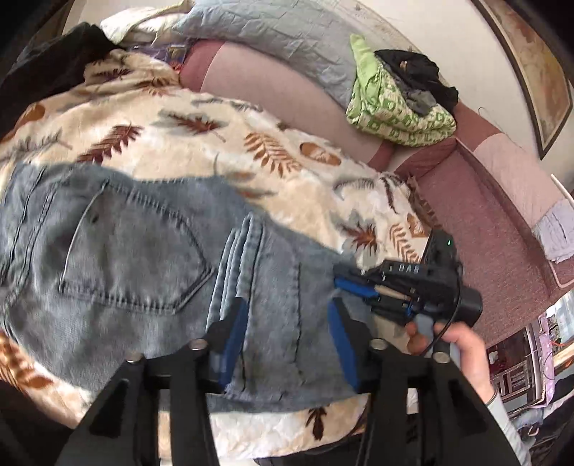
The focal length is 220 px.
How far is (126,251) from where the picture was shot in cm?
14.1

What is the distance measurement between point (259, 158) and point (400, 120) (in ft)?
1.558

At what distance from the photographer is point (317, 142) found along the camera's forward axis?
0.598m

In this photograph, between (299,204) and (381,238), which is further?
(381,238)

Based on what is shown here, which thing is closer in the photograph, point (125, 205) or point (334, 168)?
point (125, 205)

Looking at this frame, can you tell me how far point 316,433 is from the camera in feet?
0.530

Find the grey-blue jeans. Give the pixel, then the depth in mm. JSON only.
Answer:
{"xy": [136, 258], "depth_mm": 146}

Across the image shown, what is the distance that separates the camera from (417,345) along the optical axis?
182 millimetres

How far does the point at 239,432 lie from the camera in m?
0.134

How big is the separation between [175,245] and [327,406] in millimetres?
218

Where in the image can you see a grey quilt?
[279, 32]

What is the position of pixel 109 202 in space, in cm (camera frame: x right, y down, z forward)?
(-15.5, -3.9, 14.5)

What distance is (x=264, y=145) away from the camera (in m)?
0.404

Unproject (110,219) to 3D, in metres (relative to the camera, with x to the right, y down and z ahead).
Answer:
(-0.144, -0.022, 0.138)

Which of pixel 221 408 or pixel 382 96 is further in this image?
pixel 382 96

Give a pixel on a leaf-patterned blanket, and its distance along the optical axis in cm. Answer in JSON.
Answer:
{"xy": [215, 143], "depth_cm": 34.0}

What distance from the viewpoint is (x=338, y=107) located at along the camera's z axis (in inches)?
22.64

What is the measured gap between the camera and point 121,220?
0.147m

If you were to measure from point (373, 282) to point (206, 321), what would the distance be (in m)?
0.177

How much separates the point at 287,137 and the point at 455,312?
0.505 m
